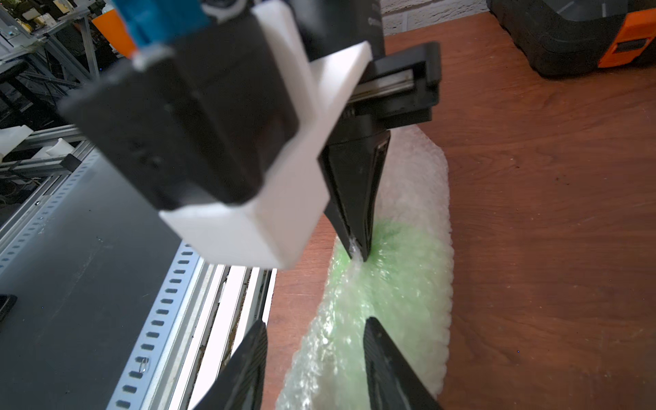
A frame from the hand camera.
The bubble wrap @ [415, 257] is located 8.6cm from the end effector's fingertips.
